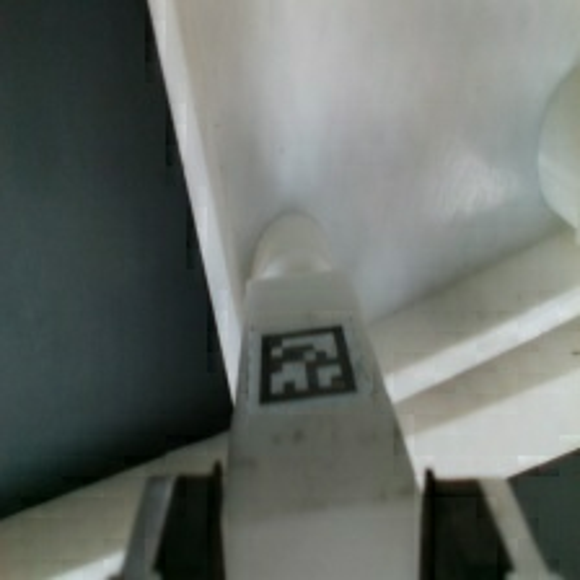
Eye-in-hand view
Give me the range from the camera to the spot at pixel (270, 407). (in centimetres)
7.3 cm.

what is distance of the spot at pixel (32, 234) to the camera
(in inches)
5.9 in.

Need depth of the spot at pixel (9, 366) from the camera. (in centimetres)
16.0 cm.

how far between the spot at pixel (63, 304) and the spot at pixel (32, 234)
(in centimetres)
1.8 cm.

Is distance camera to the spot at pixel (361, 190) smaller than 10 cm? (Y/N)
N.

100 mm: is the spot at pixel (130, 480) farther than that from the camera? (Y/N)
Y.

